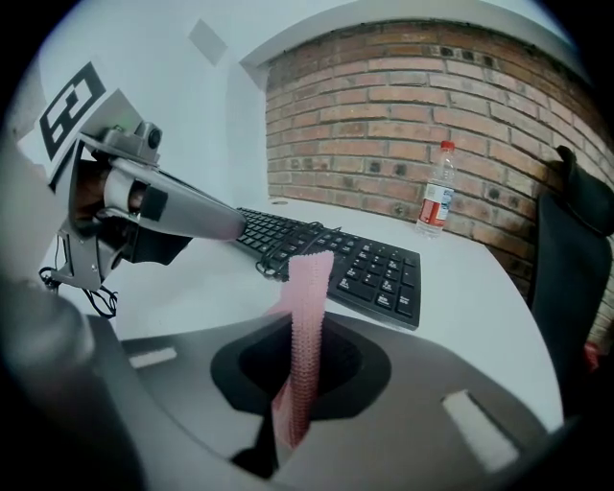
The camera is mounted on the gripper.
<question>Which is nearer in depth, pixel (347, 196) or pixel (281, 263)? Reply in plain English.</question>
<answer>Pixel (281, 263) is closest.</answer>
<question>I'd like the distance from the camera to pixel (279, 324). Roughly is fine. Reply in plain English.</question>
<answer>Roughly 75 mm.</answer>
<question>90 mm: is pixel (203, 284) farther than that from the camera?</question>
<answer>yes</answer>
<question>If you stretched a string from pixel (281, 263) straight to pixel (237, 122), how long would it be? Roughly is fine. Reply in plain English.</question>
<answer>Roughly 686 mm.</answer>
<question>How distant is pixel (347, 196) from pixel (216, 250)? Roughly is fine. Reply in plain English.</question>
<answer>Around 436 mm.</answer>
